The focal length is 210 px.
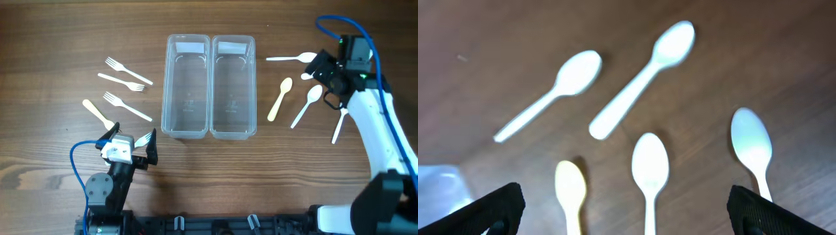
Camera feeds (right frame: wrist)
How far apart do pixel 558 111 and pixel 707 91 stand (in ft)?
0.58

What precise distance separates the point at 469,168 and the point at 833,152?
0.41 metres

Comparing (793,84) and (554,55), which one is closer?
(793,84)

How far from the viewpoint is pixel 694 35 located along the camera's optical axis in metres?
0.24

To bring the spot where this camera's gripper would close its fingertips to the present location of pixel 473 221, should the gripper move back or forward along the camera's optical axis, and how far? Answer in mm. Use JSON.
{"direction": "back", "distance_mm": 30}

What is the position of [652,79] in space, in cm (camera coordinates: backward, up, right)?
(-24.5, 4.3, 3.2)

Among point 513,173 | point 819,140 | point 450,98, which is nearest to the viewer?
point 819,140

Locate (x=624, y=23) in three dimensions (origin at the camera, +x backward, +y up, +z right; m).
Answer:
(-0.261, 0.116, 0.000)

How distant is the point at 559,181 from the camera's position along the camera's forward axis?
0.780ft

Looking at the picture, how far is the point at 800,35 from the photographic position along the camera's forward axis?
0.728 ft

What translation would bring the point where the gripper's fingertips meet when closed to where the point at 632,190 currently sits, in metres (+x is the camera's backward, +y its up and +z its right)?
(-0.136, -0.046, 0.008)

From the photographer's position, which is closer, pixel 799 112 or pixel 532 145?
pixel 799 112

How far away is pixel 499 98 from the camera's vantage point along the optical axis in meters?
0.28

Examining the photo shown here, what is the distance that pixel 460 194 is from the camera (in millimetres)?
267

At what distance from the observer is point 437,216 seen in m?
0.27

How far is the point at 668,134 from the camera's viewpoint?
232 mm

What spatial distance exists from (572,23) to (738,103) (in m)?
0.22

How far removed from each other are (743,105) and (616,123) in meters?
0.14

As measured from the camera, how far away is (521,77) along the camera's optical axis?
27.6cm

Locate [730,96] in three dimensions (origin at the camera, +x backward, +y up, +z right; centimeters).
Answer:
(-22.6, 2.1, 11.3)

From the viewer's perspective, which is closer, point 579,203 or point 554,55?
point 579,203

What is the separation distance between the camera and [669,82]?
0.24m

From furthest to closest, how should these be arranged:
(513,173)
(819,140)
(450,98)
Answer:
(450,98), (513,173), (819,140)

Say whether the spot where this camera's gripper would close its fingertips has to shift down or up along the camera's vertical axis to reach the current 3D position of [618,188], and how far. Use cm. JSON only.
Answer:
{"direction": "down", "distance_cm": 4.4}

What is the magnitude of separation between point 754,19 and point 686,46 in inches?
3.16

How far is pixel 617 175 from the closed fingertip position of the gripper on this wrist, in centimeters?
14.5

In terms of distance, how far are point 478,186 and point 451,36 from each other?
0.22 m
